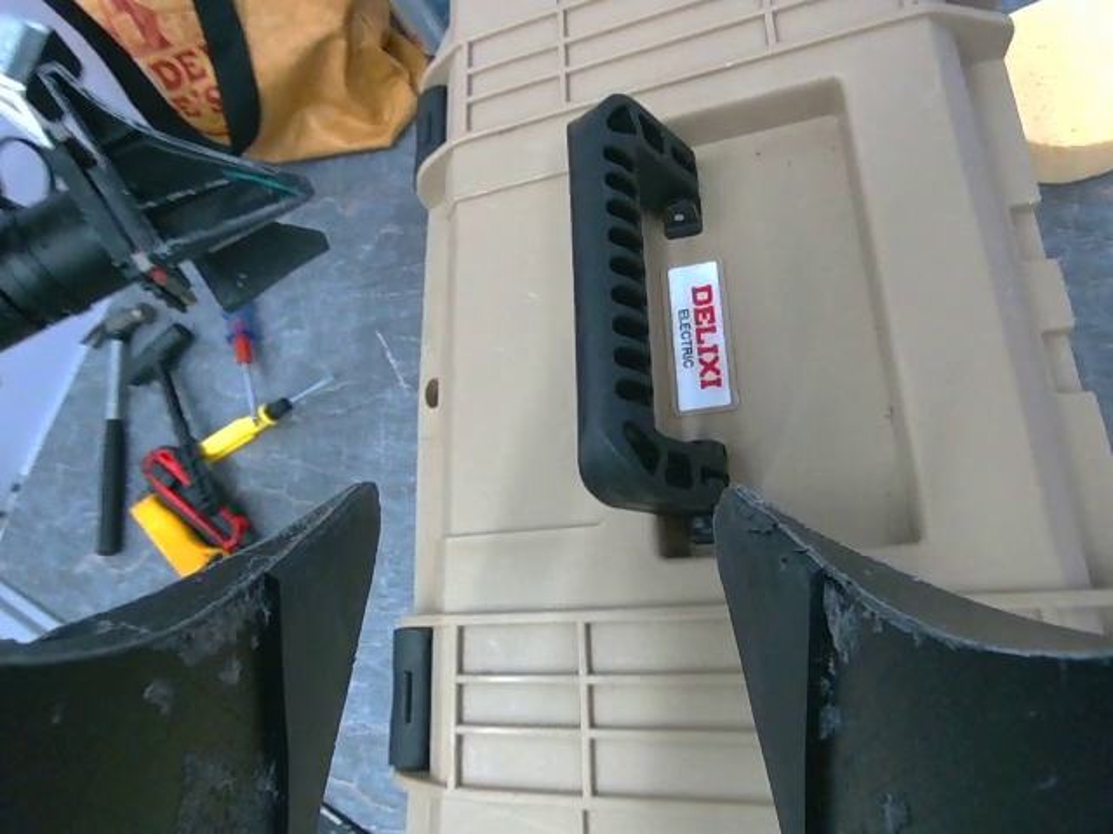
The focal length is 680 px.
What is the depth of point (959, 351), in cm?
20.8
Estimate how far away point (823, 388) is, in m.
0.233
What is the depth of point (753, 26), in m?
0.262
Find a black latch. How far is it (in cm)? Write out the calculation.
Pixel: (411, 711)
Edges: (409, 770), (412, 628)
Span in the image = sqrt((412 - 409)**2 + (770 - 628)**2) = 142 px
True span ~ 4.9 cm
Distance = focal length * true span / span in the image = 680 * 4.9 / 142 = 23.5 cm
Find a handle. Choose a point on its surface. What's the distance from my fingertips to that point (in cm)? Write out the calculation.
Where the fingertips would meet: pixel (543, 500), depth ~ 14.9 cm
Handle: pixel (113, 464), depth ~ 61.9 cm
Forward = object depth - fingertip depth = 61.9 - 14.9 = 47.0 cm
Right of the fingertips ~ -40.1 cm
Down from the fingertips ~ 2.4 cm
Distance = sqrt(forward**2 + right**2 + down**2) = sqrt(47.0**2 + (-40.1)**2 + 2.4**2) = 61.8 cm
